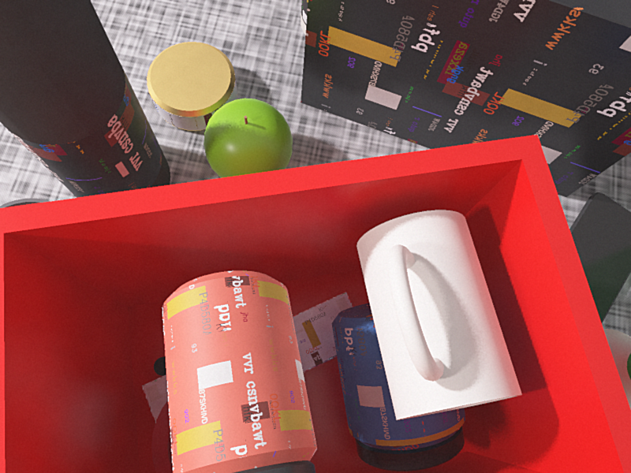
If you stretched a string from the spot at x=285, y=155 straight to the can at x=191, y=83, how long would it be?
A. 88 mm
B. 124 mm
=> B.
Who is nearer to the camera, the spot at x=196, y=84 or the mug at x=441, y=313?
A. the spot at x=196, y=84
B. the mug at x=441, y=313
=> B.
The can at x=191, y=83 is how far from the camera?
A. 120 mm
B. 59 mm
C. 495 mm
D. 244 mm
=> C.
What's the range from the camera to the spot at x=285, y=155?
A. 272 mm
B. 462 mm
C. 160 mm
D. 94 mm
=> B.
